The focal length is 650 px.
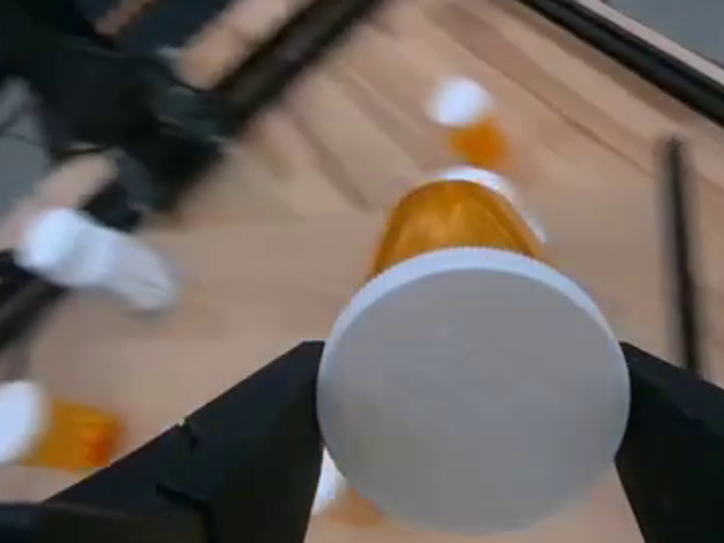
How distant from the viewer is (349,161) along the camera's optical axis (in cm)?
62.3

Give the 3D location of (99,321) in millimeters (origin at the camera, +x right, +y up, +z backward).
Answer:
(-181, -34, -465)

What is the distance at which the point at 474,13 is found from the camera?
630 millimetres

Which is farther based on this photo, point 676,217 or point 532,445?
point 676,217

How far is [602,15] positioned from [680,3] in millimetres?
1189

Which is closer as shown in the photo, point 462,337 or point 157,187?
point 462,337

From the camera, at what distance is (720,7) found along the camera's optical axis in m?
1.443

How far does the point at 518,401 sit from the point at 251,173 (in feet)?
2.010

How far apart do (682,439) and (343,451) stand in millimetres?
45

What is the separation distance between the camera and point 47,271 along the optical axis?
38.7 cm

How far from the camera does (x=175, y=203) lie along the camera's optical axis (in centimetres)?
71.0

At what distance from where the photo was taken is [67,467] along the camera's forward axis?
39.3 cm

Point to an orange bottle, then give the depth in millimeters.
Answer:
(464, 371), 90 millimeters

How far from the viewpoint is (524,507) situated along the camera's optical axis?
0.094 m

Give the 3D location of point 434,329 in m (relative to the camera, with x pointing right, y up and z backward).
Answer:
(0.010, -0.008, -0.089)

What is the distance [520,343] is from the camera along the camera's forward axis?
0.088 meters

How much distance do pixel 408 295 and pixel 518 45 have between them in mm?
561

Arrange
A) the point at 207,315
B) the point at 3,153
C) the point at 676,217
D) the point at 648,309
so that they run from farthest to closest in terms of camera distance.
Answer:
the point at 3,153 → the point at 207,315 → the point at 648,309 → the point at 676,217
